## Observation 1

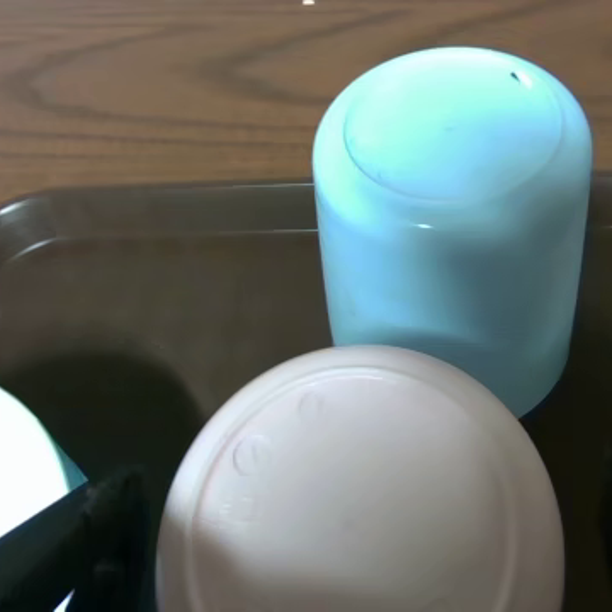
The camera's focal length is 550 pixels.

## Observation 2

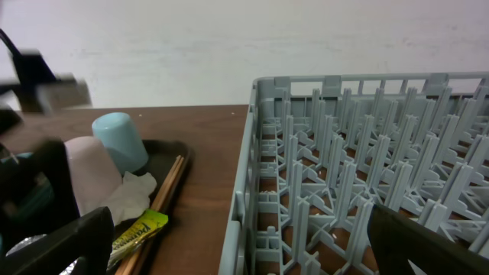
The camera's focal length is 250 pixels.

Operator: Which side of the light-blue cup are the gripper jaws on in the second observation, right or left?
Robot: right
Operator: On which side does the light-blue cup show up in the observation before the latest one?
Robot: right
